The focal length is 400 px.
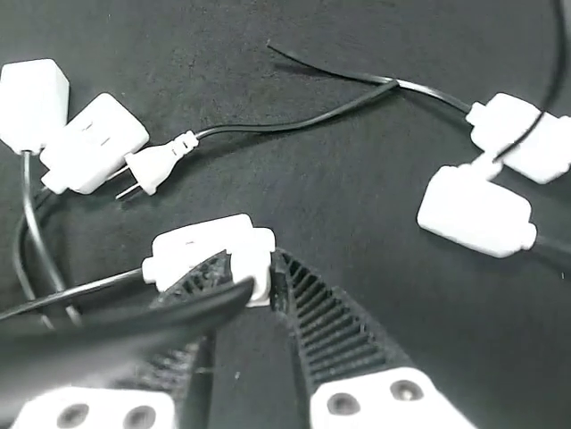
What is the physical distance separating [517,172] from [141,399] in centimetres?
23.0

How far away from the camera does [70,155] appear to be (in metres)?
0.206

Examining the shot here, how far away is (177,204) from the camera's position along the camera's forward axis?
22.0 centimetres

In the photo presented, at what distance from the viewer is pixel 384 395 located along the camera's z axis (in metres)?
0.077

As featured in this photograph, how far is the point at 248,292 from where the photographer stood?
0.116 metres

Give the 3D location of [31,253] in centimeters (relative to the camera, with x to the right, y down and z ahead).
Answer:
(-12.8, 2.3, 21.0)

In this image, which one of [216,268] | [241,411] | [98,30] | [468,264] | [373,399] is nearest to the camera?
[373,399]

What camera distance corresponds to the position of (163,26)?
10.28 inches

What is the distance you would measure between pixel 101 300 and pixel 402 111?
0.197 m

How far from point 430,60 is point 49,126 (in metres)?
0.225

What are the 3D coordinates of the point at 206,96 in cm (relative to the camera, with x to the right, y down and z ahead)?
(-4.4, -6.7, 24.4)

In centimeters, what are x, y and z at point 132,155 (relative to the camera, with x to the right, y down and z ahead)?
(-7.8, -2.8, 21.6)

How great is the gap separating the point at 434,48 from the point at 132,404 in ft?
0.862

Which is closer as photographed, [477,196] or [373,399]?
[373,399]

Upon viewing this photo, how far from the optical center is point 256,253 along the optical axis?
0.127m

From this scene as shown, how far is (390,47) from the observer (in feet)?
0.849

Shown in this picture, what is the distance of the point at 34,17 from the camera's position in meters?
0.262

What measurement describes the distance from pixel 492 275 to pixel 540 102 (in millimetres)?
116

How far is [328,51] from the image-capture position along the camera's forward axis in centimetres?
25.7

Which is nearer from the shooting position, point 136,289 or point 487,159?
point 136,289

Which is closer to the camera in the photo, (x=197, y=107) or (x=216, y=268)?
(x=216, y=268)

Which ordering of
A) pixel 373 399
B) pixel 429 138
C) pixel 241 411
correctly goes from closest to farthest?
pixel 373 399 < pixel 241 411 < pixel 429 138

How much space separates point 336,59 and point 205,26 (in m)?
0.087
